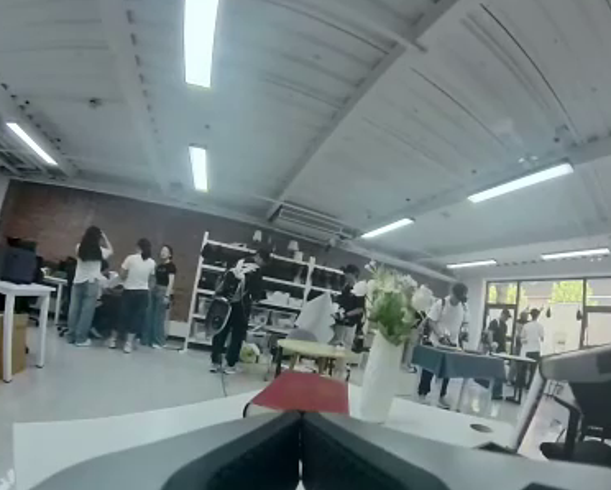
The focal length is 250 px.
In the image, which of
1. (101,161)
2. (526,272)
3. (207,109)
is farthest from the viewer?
(526,272)

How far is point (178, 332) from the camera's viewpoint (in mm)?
3911

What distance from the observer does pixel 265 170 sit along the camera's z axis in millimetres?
3697

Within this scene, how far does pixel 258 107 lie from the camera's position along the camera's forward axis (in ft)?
8.133

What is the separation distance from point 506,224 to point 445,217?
1.087 m

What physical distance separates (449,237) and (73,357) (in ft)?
20.555

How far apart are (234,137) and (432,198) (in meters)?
2.904

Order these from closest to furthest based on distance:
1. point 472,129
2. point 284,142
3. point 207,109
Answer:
point 472,129 < point 207,109 < point 284,142

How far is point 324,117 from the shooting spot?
2520 millimetres

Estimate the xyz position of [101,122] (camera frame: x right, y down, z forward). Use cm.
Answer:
(-260.0, -172.0, 260.2)

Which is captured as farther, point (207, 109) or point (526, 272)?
point (526, 272)

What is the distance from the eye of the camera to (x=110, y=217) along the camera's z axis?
12.771ft

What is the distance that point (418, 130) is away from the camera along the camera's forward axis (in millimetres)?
2410

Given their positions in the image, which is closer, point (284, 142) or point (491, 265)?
point (284, 142)

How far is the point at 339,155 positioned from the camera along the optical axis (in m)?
3.086

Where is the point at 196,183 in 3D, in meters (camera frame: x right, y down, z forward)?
(-1.529, -0.912, 3.375)

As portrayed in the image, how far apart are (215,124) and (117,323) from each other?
2.844m

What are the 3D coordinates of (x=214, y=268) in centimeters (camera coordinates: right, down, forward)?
(-153.9, 37.4, 402.7)

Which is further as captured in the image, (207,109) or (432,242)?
(432,242)

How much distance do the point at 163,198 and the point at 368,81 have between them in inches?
156.19

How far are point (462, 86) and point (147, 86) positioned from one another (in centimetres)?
290.6

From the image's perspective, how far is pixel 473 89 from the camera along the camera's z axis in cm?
175.8

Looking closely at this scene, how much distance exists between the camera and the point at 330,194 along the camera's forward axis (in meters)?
4.085
